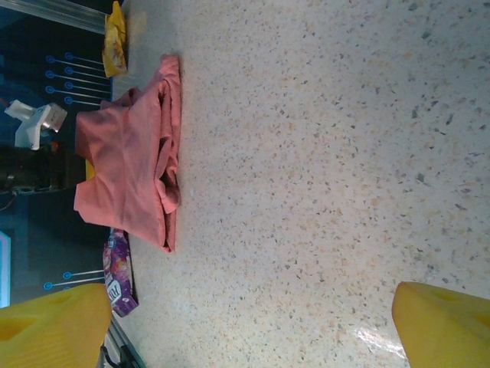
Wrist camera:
hmm, the cloth at <130, 138>... left of my hand or right?
In this image, the cloth at <130, 138> sits on the gripper's left.
How far must you still advance to be level with the cloth at <130, 138>? Roughly is fine.
The fingertips would come level with the cloth at <130, 138> after a forward move of 0.37 m.
